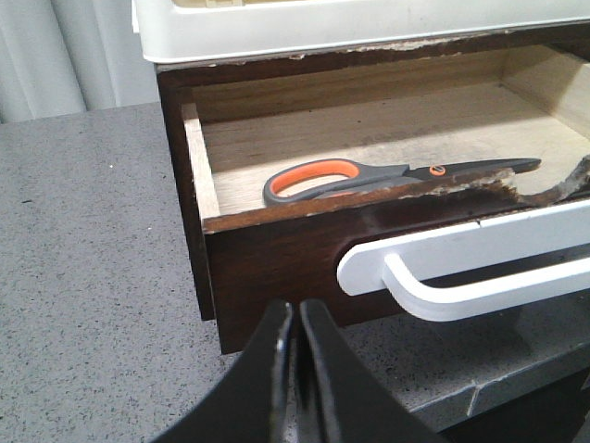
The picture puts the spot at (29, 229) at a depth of 454 millimeters.
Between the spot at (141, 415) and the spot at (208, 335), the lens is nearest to the spot at (141, 415).
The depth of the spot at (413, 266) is 190 millimeters.
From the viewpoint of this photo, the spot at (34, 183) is 515 millimeters away.
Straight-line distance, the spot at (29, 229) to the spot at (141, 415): 251 millimeters.
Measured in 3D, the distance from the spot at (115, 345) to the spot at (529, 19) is 374 millimeters.
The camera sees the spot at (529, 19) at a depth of 304 millimeters.
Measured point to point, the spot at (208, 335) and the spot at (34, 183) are 308 millimeters apart.
